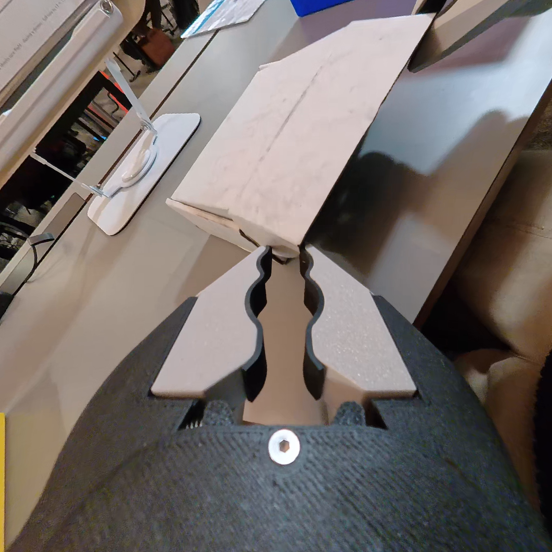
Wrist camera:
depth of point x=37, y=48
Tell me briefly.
Depth: 26.0 cm.
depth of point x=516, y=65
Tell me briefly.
Depth: 16.2 cm.
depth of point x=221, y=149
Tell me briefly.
Depth: 19.4 cm.
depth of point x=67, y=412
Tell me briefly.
Depth: 26.7 cm.
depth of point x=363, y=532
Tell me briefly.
Depth: 4.0 cm.
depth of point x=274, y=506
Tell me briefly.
Depth: 4.4 cm.
